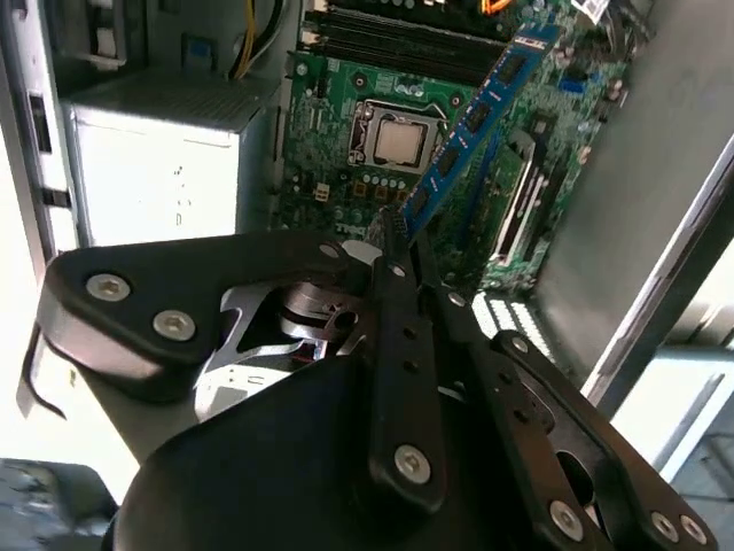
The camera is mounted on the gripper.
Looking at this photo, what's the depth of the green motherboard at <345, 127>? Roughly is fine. about 36 centimetres
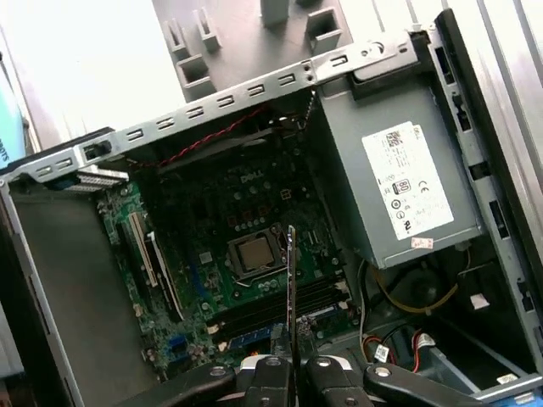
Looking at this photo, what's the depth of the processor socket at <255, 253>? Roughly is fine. about 38 centimetres
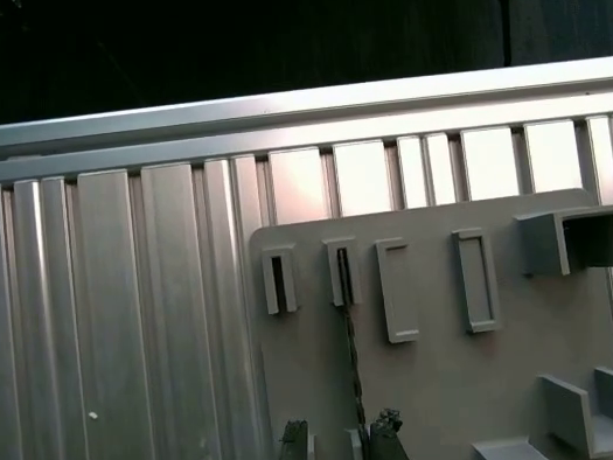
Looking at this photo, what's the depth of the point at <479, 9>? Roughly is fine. about 115 centimetres
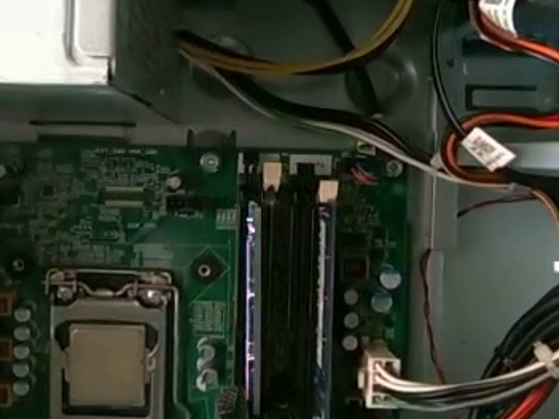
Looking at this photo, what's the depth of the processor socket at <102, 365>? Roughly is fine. about 25 centimetres
